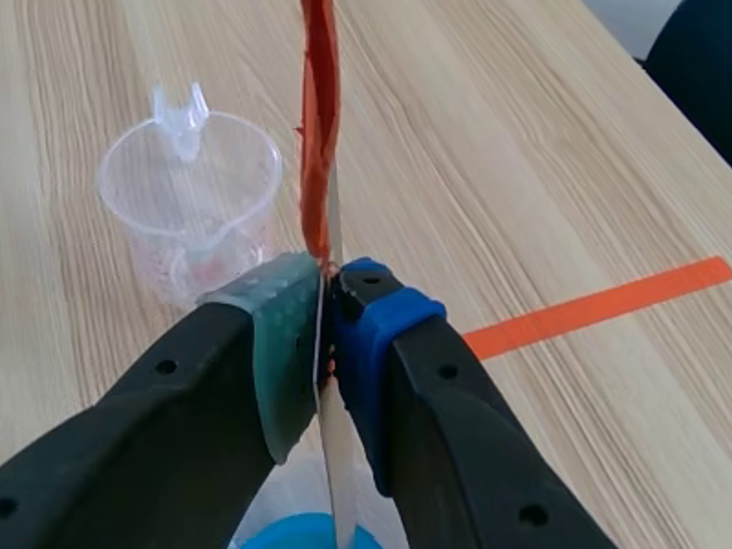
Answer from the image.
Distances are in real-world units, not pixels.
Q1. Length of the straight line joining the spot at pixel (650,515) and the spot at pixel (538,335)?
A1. Roughly 117 mm in a straight line.

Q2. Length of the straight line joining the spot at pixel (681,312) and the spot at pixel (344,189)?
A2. Roughly 234 mm in a straight line.

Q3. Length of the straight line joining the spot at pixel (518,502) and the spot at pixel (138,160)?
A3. Roughly 370 mm in a straight line.

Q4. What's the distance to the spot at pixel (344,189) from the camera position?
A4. I'd estimate 491 mm.

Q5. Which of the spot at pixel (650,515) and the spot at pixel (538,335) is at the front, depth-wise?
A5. That would be the spot at pixel (650,515).

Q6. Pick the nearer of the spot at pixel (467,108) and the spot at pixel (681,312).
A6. The spot at pixel (681,312) is nearer the lens.

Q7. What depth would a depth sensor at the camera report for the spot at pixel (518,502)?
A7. Close to 66 mm.

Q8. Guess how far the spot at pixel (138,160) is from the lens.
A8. Depth: 399 mm.

